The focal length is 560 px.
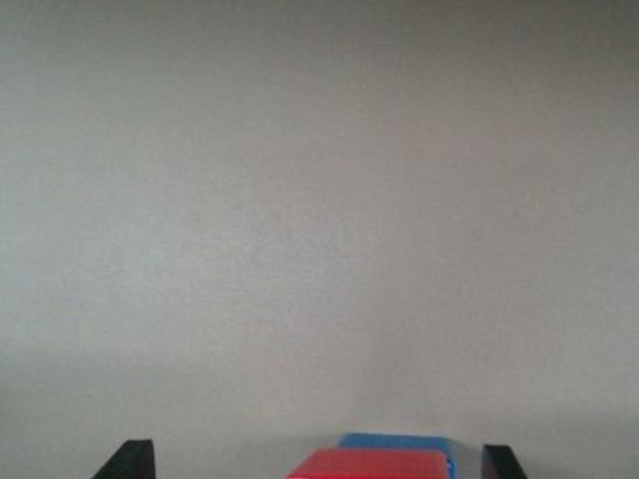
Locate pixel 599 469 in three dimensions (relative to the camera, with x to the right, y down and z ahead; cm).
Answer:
(12.4, 10.2, 23.4)

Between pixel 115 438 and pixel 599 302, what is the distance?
24.2cm

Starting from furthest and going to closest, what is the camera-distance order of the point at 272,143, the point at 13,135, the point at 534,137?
1. the point at 13,135
2. the point at 272,143
3. the point at 534,137

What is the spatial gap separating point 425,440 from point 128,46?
0.853ft

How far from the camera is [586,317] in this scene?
246mm

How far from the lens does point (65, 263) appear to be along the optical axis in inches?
11.90

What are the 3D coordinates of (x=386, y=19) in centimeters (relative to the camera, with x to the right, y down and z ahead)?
(3.5, -11.5, 29.1)

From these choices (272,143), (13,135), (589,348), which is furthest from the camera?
(13,135)

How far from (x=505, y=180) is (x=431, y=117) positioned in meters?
0.049

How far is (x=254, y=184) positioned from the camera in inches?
11.39

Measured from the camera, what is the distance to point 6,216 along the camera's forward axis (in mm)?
314

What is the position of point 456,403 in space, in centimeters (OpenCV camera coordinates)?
(6.4, 7.6, 25.1)

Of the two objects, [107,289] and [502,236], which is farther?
[107,289]

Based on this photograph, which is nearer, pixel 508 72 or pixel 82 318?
pixel 508 72

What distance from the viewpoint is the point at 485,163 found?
26.8cm

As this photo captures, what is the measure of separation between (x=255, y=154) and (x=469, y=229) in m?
0.115

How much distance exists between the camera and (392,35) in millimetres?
289

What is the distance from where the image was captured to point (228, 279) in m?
0.283

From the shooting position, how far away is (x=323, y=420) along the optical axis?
10.30 inches

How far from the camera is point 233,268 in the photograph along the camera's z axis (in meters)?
0.284

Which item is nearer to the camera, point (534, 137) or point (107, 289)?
point (534, 137)

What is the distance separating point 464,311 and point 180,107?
183 mm

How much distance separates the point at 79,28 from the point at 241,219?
15.0 cm
